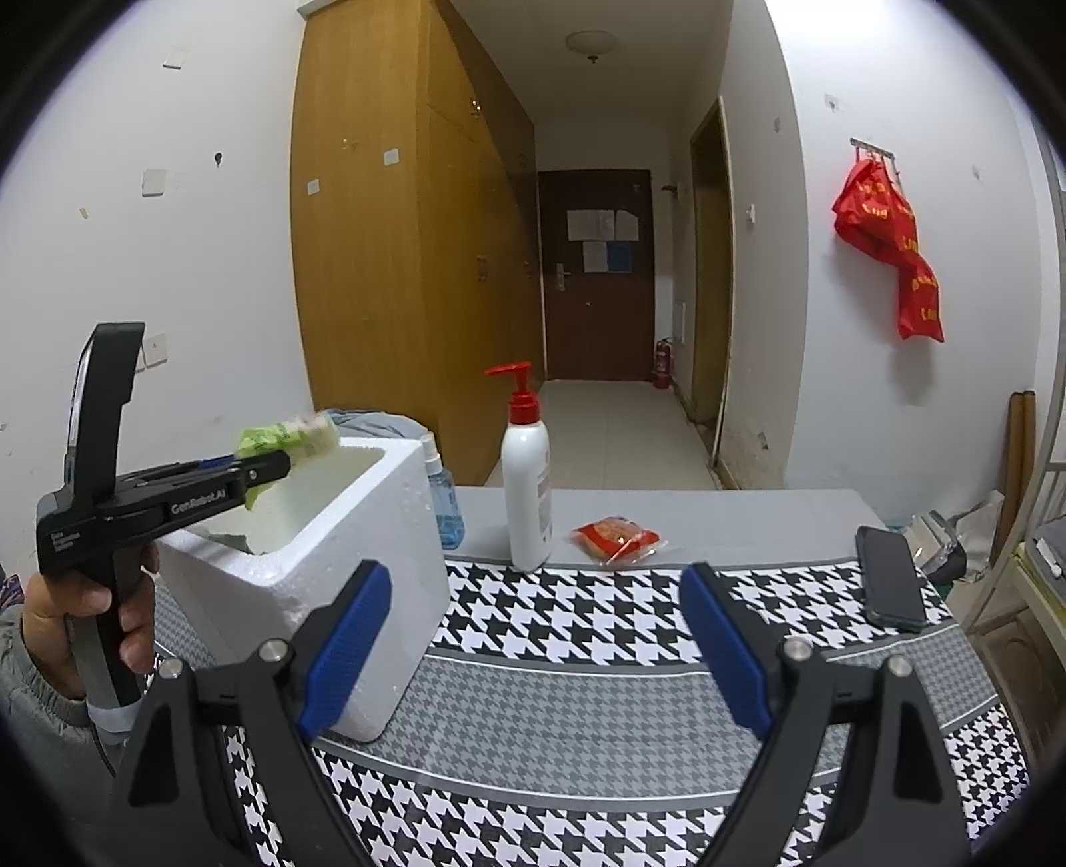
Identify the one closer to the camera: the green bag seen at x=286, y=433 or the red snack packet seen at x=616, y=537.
the green bag
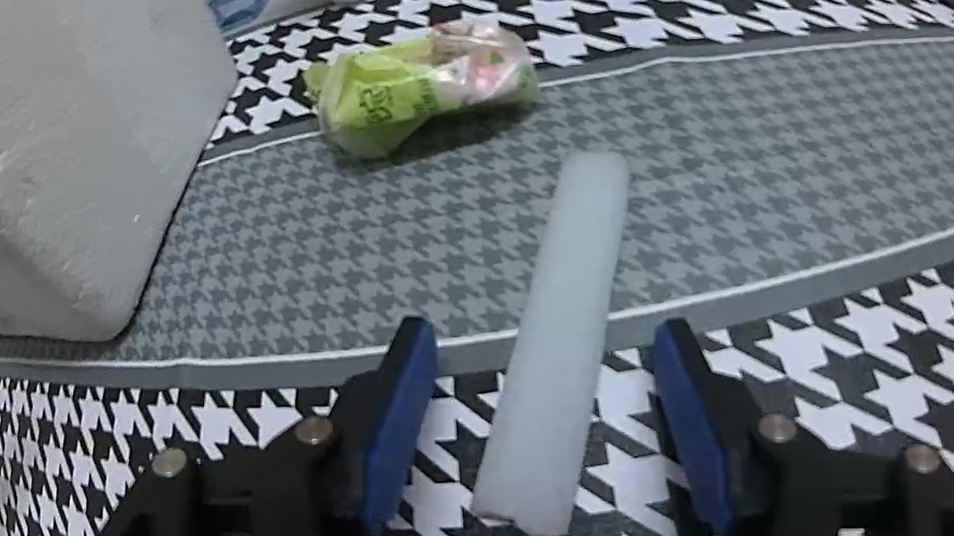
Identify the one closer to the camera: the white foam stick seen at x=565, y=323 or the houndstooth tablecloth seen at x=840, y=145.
the white foam stick
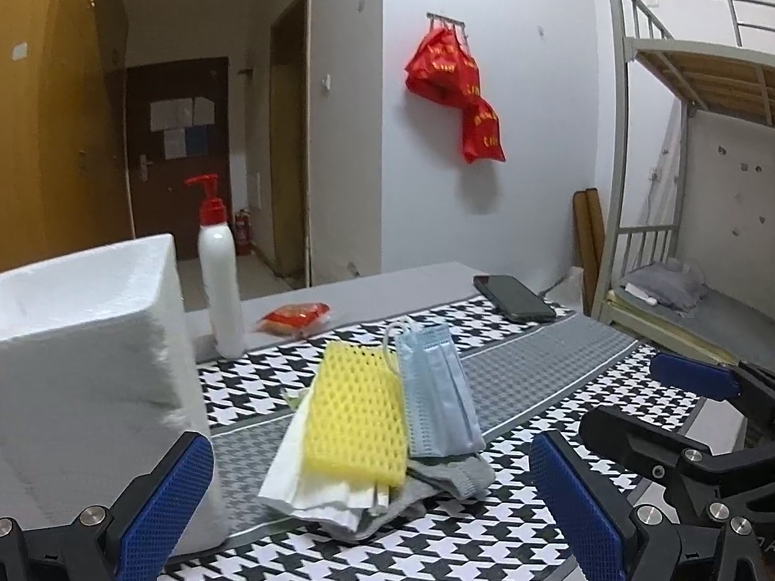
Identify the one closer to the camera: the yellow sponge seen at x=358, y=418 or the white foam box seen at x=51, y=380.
the white foam box
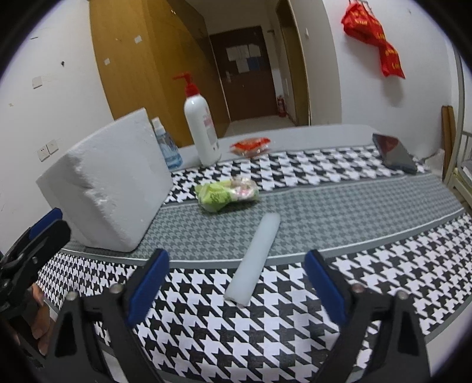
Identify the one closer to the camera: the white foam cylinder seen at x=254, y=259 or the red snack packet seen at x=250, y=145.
the white foam cylinder
